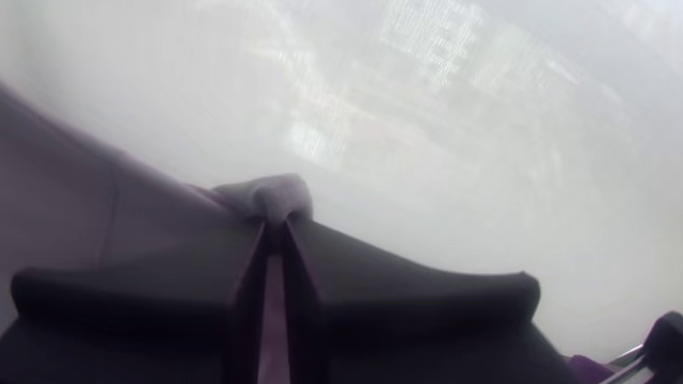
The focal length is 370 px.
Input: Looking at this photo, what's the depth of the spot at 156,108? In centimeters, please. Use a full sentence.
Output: In this image, the depth of the spot at 156,108 is roughly 48.3 centimeters.
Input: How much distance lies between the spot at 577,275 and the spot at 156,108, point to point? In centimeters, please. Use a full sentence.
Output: Measured in 3D, the distance from the spot at 577,275 to the spot at 156,108 is 70.0 centimeters.
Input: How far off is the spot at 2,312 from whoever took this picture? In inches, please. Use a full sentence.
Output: Measured from the camera, the spot at 2,312 is 5.8 inches away.
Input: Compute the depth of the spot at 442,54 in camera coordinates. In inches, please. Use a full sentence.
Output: The distance from the camera to the spot at 442,54 is 13.4 inches.
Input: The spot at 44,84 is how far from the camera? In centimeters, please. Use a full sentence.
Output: The spot at 44,84 appears at a camera distance of 52.5 centimeters.
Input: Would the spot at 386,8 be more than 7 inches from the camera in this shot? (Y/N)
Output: Y
